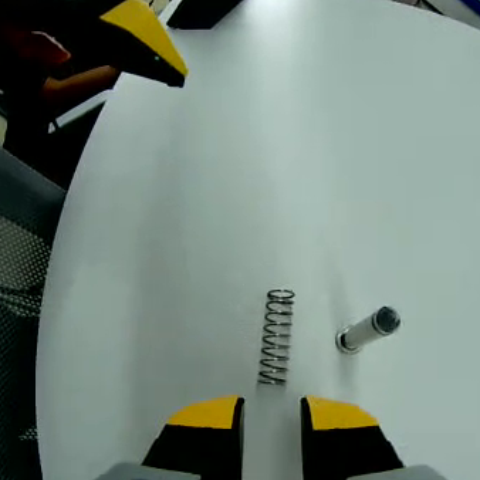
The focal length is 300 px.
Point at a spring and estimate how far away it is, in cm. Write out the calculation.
Location: (279, 304)
Edges: (272, 384), (280, 289)
Size in pixels = sqrt((280 - 272)^2 + (384 - 289)^2) = 95 px
True size ≈ 5.5 cm
Distance from the camera = focal length * true size / size in pixels = 300 * 5.5 / 95 = 17.4 cm
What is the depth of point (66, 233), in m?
0.186
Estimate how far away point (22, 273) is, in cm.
29.5
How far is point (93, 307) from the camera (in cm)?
16.6
